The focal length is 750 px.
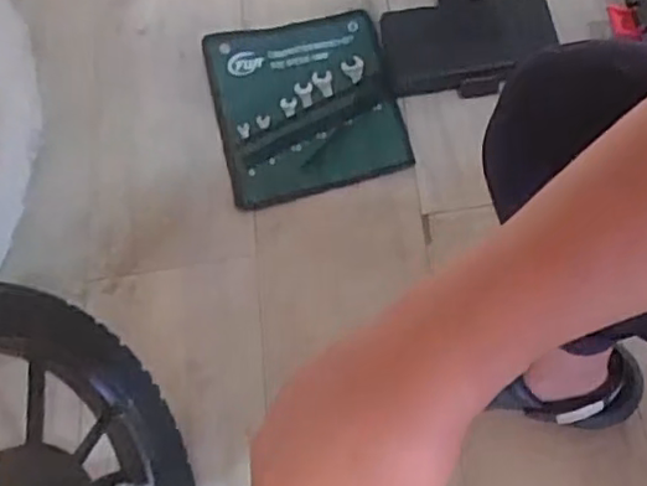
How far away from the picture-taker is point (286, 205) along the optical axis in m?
0.930

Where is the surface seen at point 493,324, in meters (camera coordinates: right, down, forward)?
(0.065, 0.031, 0.280)

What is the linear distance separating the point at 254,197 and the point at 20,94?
298 millimetres

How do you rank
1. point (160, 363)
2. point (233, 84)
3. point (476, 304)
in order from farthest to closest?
point (233, 84), point (160, 363), point (476, 304)

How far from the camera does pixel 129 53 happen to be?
3.316 ft

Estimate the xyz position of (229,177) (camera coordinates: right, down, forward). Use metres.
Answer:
(-0.108, -0.080, 0.955)

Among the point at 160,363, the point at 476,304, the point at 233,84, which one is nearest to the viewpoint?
the point at 476,304

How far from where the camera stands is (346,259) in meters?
0.898

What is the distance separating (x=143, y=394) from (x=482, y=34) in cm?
57.1

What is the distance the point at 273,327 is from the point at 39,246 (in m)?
0.308

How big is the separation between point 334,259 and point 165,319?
0.200 m

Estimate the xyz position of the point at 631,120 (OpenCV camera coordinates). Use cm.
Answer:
(13.3, -5.3, 30.6)

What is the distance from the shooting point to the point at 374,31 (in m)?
0.967

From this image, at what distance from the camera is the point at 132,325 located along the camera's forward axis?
88.5 cm

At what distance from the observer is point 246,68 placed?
97.2 centimetres

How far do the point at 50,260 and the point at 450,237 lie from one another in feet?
1.558

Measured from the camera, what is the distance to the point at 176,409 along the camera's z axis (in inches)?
33.10

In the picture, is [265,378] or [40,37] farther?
[40,37]

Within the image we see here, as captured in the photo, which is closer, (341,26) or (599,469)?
(599,469)

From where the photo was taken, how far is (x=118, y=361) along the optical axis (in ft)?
2.440

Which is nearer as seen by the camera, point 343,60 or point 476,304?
point 476,304

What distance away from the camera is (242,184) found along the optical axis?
36.99 inches

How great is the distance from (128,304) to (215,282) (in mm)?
97
